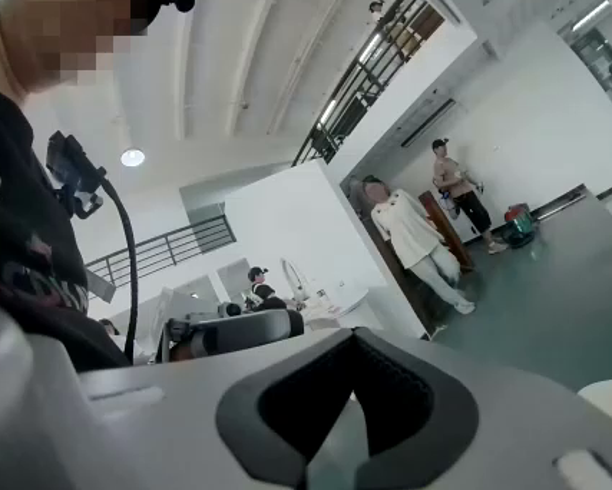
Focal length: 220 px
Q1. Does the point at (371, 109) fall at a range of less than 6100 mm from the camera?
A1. Yes

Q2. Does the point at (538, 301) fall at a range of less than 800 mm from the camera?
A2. No

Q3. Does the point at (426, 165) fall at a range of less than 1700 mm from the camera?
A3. No

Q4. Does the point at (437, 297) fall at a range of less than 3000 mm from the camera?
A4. Yes

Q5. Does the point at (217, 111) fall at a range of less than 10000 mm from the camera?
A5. Yes

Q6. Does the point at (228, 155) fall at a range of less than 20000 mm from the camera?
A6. Yes

